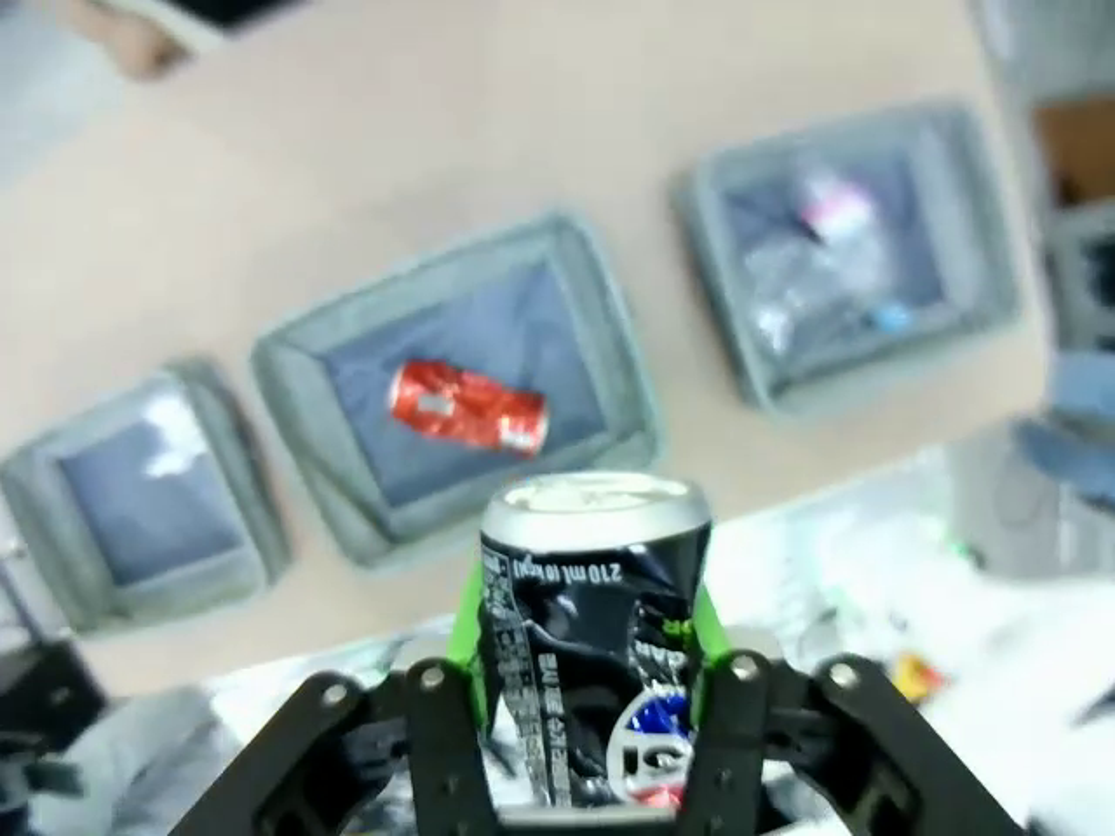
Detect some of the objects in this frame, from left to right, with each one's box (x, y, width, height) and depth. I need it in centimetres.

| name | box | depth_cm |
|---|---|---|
| gray plastic bin | [0, 362, 289, 272] | 56.3 |
| gray plastic bin | [253, 214, 407, 354] | 52.7 |
| red crushed can | [387, 361, 162, 95] | 50.3 |
| gray plastic bin | [681, 103, 338, 312] | 50.0 |
| gray plastic bin | [1051, 200, 64, 150] | 120.5 |

